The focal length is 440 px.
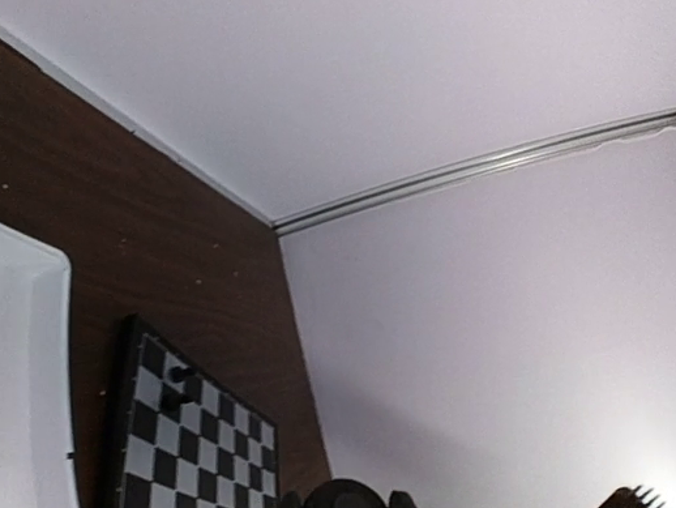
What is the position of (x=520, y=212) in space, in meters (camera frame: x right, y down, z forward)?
(0.362, -0.087, 0.824)

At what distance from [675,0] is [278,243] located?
0.81 meters

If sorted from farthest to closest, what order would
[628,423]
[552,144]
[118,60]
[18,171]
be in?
[552,144] > [628,423] > [118,60] > [18,171]

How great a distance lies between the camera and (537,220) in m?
0.81

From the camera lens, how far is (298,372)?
29.33 inches

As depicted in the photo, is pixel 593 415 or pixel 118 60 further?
pixel 593 415

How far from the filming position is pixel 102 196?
15.01 inches

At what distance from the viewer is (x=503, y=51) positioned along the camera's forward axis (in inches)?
21.15

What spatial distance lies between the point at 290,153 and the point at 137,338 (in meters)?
0.41

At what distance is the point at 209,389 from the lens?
0.43 m

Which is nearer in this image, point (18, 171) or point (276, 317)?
point (18, 171)

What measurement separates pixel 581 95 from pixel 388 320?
56.2cm

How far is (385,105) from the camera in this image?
2.017 ft

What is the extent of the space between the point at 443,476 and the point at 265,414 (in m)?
0.39

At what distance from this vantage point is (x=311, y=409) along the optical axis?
749 mm

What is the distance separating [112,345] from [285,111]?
37.9 cm

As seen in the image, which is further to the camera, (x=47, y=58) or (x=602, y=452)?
(x=602, y=452)

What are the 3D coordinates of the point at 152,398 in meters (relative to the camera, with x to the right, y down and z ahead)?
(-0.161, 0.123, 0.341)

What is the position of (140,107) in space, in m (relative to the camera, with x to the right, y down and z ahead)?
(-0.238, -0.179, 0.477)

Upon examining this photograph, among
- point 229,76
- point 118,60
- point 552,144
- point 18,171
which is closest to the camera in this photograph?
point 18,171

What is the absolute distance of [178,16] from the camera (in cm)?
37.0

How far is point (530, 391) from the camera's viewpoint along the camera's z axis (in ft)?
2.41

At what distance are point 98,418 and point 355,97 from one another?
495mm
